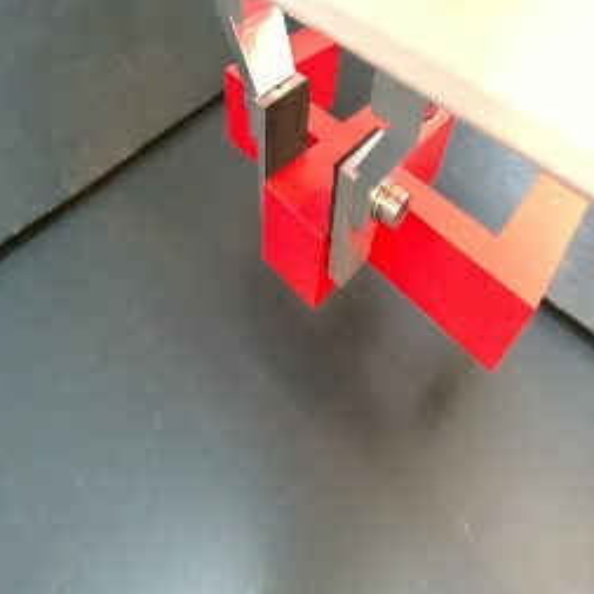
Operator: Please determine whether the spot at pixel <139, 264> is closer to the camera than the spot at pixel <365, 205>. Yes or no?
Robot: no
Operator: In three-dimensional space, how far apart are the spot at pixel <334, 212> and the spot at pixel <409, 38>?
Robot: about 6.2 cm
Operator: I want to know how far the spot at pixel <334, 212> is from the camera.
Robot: about 13.0 cm
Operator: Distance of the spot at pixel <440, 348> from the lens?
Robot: about 20.5 cm
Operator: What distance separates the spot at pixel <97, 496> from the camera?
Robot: about 15.6 cm
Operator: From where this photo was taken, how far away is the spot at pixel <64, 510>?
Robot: about 15.3 cm
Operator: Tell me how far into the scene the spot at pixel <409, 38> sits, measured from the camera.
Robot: about 7.0 cm
